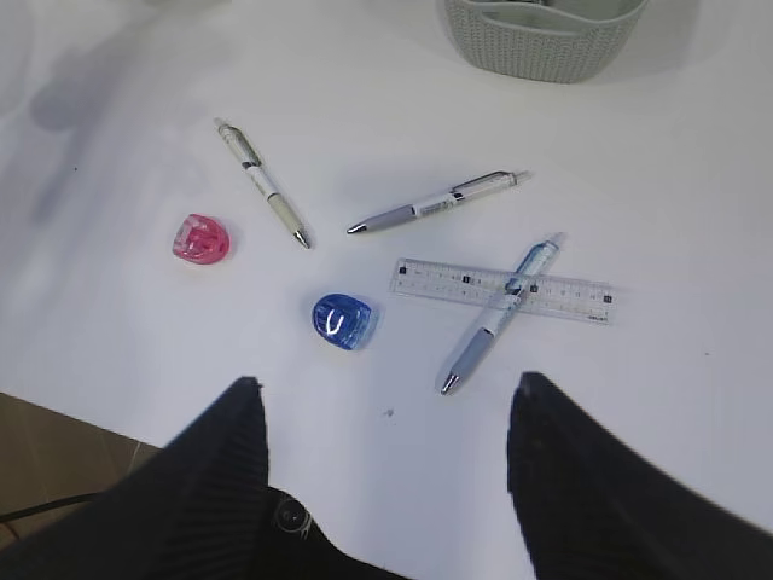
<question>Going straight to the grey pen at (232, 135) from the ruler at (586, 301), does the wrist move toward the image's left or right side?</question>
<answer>Left</answer>
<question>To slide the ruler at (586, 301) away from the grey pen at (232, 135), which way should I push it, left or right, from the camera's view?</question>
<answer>Right</answer>
